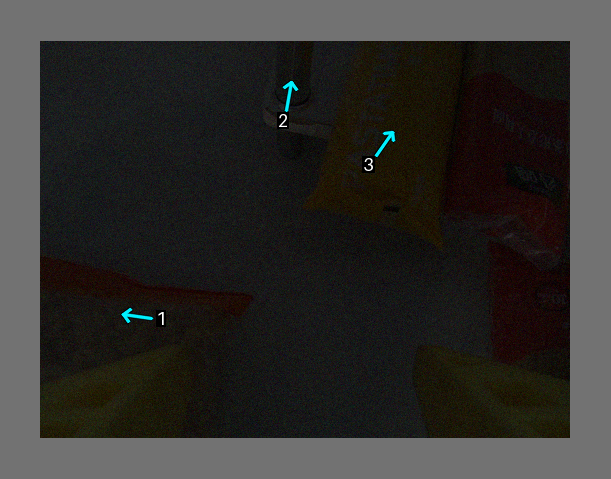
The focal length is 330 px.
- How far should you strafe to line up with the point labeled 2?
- 0.6 cm left.
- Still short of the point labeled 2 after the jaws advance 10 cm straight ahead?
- Yes.
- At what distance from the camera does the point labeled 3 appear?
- Roughly 19.1 cm.
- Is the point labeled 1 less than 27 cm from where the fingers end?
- Yes.
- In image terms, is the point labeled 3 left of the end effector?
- No.
